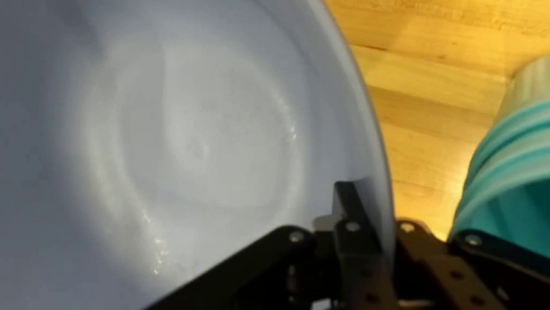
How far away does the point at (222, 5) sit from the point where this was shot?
20.2 centimetres

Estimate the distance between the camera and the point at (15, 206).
24.3 centimetres

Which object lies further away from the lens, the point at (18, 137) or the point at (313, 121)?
the point at (18, 137)

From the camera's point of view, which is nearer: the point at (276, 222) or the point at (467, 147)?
the point at (276, 222)

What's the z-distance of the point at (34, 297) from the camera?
23.3 centimetres

